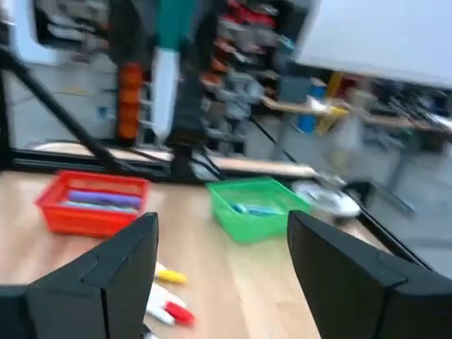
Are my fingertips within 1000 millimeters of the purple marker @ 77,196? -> yes
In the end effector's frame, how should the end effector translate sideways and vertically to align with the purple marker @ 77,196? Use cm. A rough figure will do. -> To line the gripper up with the purple marker @ 77,196 in its own frame, it should move 20 centimeters left and 16 centimeters down.
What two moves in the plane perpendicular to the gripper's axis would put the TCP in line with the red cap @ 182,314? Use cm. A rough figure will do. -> The in-plane displacement from the gripper axis to the red cap @ 182,314 amounts to 2 centimeters left and 22 centimeters down.
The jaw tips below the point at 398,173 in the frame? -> Yes.
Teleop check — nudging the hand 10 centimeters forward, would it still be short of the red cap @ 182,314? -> yes
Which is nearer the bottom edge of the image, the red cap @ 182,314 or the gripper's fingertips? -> The red cap @ 182,314 is closer to the bottom edge than the gripper's fingertips.
